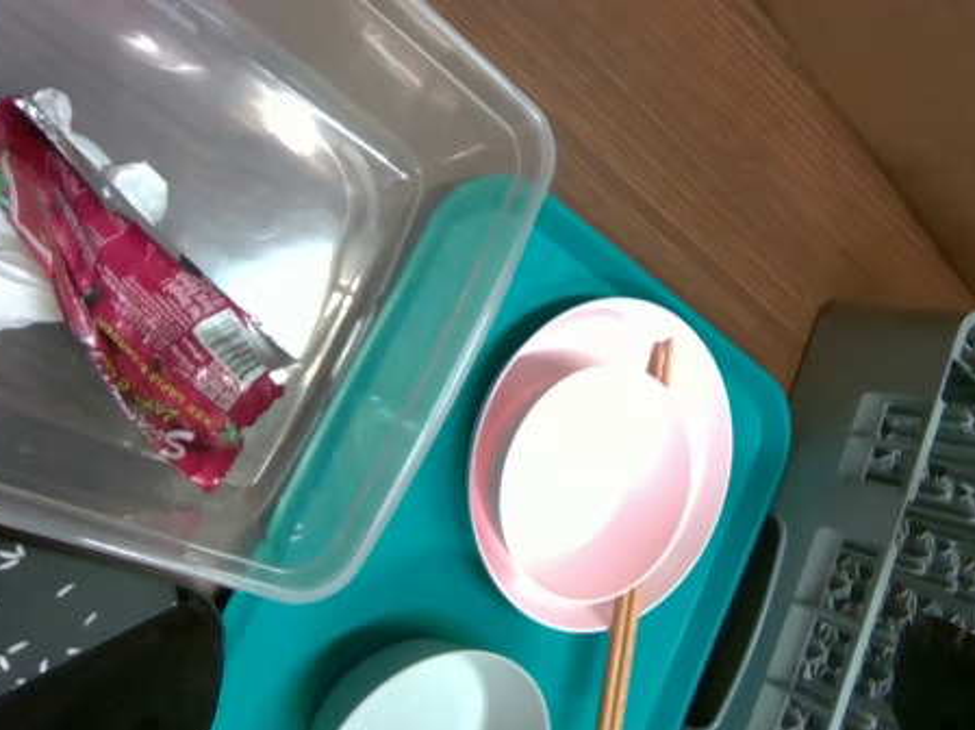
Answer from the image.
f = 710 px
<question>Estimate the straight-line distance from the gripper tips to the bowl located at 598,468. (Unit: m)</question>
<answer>0.308 m.</answer>
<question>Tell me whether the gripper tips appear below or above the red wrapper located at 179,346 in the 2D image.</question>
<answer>Below.</answer>
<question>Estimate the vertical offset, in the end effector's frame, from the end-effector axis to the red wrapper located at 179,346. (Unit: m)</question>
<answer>Down by 0.028 m.</answer>
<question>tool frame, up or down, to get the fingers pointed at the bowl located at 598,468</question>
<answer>Down.</answer>
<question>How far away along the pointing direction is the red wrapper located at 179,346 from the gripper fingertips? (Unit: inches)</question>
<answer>6.8 in.</answer>
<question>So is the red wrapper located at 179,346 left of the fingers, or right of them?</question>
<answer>Left.</answer>
